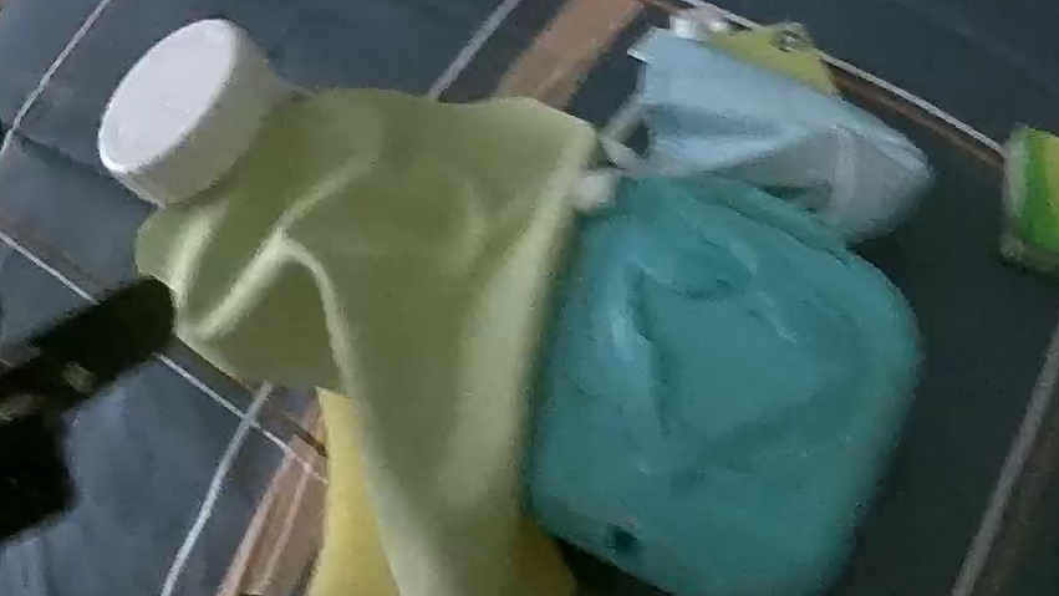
**A scan reads the image's pixels row by row starting from the bottom. Which does it reach first, the teal pouch or the white-capped jar?**
the teal pouch

**If the arm must approach the white-capped jar from the side without crossing over the teal pouch in the image, should it come from the left or right?**
left

**If the camera photo were rotated 360 degrees, which side of the teal pouch would the yellow sponge appear on: right or left?**
left

**Suppose the white-capped jar got nudged directly away from the yellow sponge. Would it move to the left or right in the image?**
left

**Printing this photo line by line beginning at the top, would the yellow sponge start printing later than the teal pouch?**
yes

